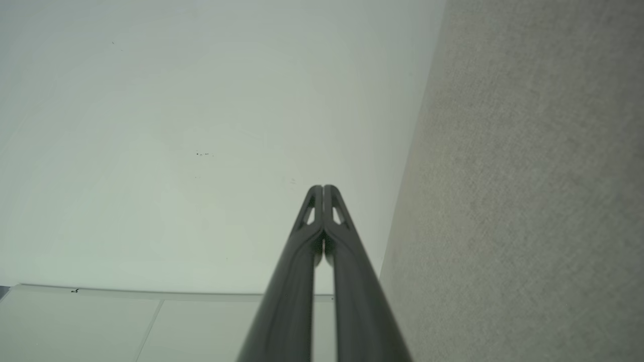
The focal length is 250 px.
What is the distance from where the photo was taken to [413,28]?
0.495 m

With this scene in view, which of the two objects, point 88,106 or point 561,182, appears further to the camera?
point 88,106

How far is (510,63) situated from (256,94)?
1.673ft

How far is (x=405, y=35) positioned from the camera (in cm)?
50.2

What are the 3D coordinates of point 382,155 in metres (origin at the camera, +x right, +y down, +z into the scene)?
(0.164, -0.060, 0.655)

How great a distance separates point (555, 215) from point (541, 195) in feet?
0.046

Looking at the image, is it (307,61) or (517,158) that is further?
(307,61)

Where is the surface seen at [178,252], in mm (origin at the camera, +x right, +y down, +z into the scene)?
(-487, 255, 829)

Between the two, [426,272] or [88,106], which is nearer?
[426,272]

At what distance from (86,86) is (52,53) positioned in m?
0.091

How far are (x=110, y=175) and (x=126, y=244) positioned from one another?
10.81 inches

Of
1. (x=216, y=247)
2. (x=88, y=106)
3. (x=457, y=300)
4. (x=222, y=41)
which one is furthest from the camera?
(x=216, y=247)

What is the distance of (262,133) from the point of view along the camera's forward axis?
628 mm

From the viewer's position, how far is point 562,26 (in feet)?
0.420

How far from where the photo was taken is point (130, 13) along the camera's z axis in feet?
1.576

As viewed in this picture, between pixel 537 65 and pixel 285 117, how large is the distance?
1.690 feet

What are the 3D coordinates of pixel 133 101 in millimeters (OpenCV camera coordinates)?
(-452, -184, 579)

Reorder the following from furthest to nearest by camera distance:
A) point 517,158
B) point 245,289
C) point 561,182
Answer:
point 245,289 > point 517,158 > point 561,182

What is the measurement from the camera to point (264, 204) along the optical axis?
2.454ft

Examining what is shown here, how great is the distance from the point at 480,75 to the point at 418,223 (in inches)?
7.69

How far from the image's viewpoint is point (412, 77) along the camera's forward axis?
1.785ft

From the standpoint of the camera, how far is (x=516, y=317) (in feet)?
0.526

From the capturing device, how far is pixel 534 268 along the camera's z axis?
0.486 ft
